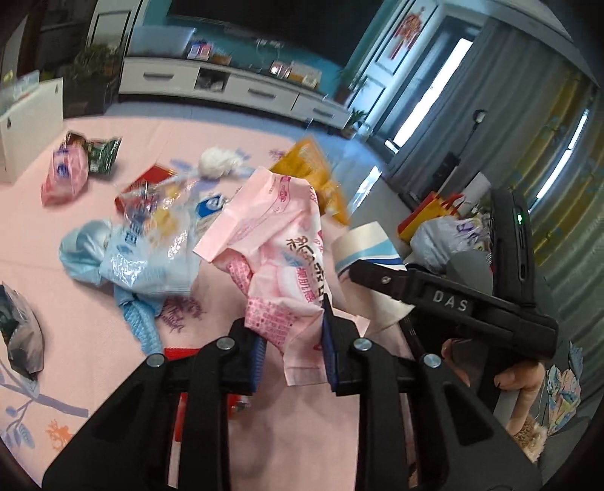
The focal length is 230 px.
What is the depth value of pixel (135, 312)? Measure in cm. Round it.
16 cm
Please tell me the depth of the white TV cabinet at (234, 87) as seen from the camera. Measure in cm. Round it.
145 cm
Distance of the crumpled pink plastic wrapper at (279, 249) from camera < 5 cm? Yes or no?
no
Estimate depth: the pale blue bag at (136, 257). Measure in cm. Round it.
16 cm
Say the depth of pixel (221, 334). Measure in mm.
208 mm
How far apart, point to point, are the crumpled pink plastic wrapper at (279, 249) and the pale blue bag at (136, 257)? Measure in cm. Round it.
14 cm
